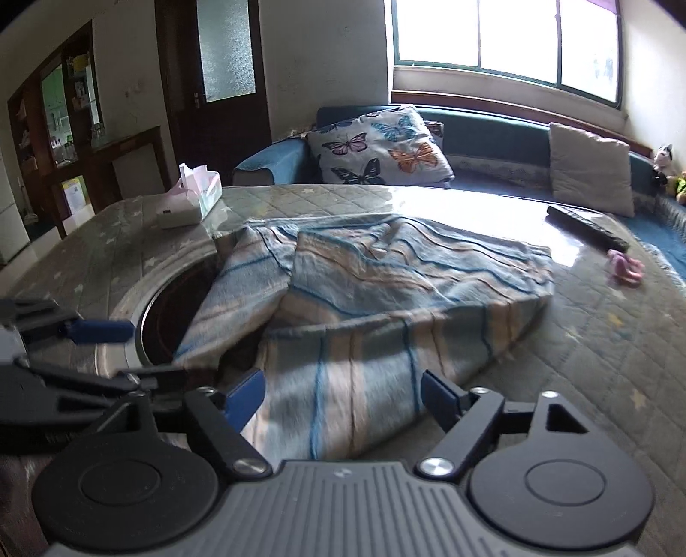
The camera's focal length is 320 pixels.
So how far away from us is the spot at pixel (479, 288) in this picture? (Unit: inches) 11.7in
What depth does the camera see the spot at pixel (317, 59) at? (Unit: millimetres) 1536mm
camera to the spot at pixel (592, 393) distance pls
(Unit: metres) 0.191m
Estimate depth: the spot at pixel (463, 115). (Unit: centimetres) 147.7cm
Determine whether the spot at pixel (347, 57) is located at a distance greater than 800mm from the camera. yes
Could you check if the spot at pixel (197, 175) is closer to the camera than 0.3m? no
